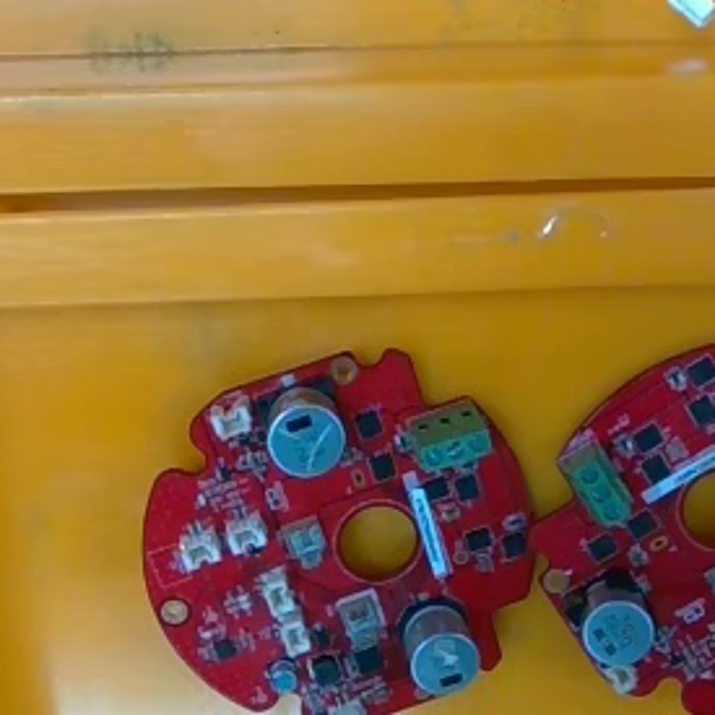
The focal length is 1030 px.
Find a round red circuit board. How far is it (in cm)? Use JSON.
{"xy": [250, 575], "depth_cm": 23.7}
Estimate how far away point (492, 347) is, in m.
0.23
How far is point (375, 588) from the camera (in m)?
0.24
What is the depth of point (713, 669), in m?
0.25
